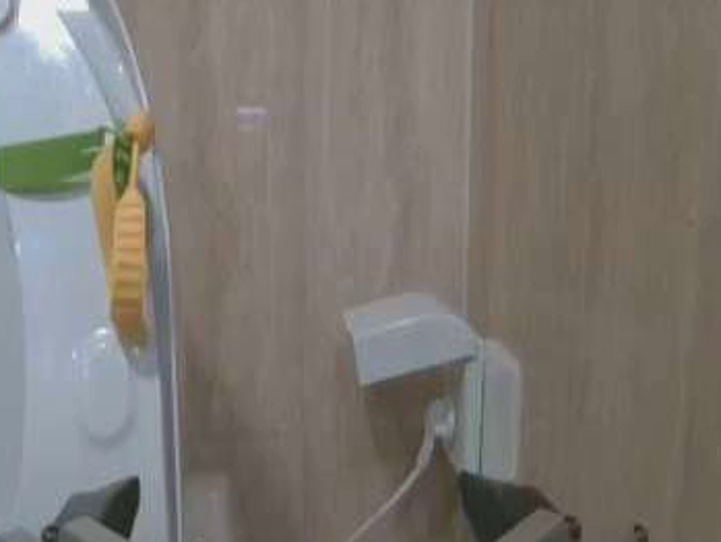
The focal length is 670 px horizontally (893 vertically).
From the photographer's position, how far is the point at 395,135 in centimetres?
74.9

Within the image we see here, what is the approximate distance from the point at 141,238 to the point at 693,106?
0.362 metres

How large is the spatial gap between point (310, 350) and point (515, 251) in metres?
0.232

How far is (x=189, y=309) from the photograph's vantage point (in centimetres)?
71.3

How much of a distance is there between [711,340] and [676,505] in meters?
0.090

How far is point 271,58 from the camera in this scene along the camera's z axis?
2.375ft

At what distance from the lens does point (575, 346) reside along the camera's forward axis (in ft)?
2.019

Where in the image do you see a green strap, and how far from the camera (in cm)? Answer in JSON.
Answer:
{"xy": [44, 164], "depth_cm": 37.7}

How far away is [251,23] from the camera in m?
0.719

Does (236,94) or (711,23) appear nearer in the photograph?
(711,23)

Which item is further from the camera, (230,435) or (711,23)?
(230,435)

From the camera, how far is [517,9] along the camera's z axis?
74.3cm

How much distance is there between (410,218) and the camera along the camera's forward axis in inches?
29.61

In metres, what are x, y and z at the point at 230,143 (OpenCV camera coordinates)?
(-0.142, -0.103, 0.716)

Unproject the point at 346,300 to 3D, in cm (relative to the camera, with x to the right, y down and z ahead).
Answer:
(-1.9, 2.4, 74.0)

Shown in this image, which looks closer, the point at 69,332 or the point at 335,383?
the point at 69,332

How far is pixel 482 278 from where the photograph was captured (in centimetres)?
76.6

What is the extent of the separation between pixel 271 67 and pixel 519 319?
0.331 meters
